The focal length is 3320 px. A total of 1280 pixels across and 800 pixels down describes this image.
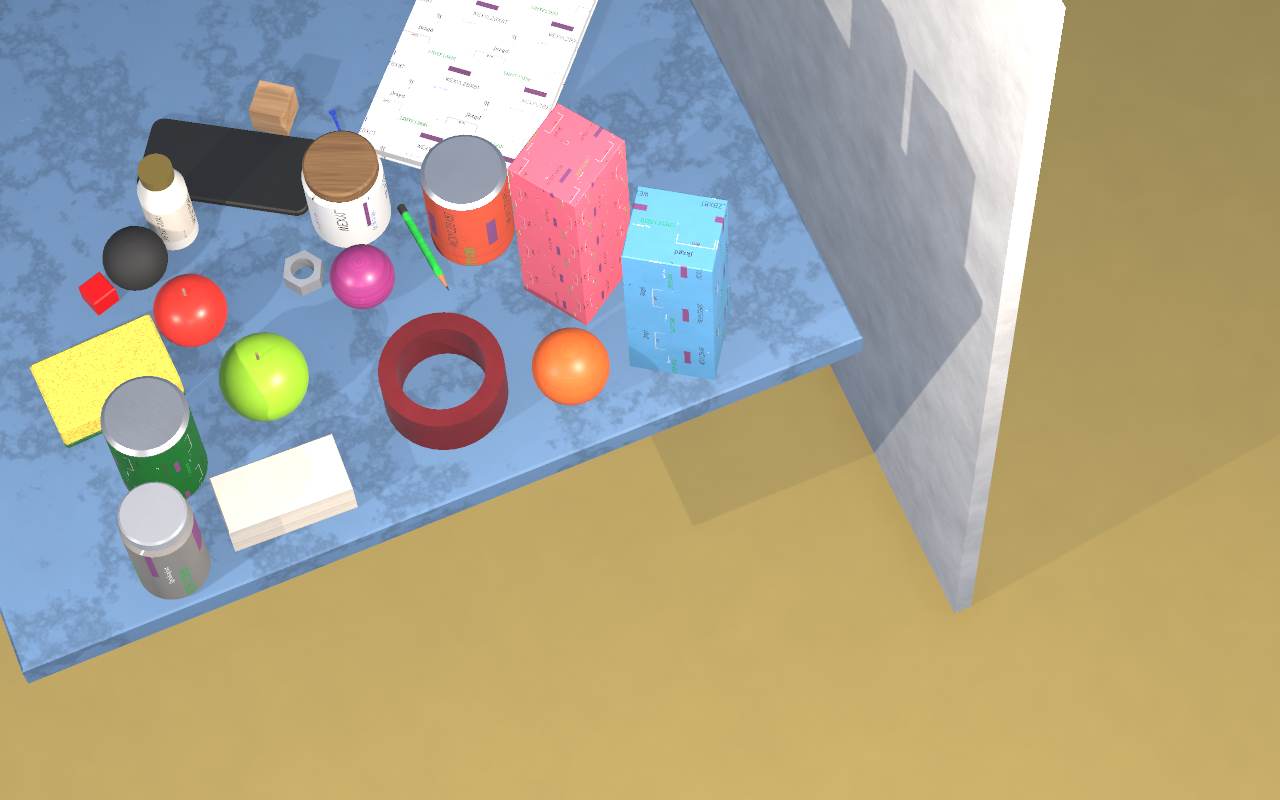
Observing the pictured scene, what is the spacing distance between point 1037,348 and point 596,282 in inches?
38.64

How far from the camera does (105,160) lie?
9.748ft

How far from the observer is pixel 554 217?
273.2cm

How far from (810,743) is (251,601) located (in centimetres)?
62.5

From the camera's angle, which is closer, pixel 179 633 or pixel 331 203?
pixel 331 203

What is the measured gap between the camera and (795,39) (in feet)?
10.703

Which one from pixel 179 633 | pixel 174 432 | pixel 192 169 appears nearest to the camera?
pixel 174 432

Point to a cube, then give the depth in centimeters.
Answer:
(273, 108), 295.1 centimeters

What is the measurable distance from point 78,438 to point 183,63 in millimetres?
384

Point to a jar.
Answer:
(345, 189)

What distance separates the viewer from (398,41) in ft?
9.840

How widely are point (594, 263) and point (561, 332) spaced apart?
65mm

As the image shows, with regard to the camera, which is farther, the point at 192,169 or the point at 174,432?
the point at 192,169

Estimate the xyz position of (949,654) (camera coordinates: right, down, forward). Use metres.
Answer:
(0.331, 0.272, 3.548)

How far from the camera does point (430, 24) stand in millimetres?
3005

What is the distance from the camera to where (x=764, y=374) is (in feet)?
9.384

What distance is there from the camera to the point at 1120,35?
3.869 m

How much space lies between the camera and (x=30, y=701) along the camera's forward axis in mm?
3559

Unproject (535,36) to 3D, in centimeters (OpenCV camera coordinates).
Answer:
(-9.4, -32.8, 299.6)
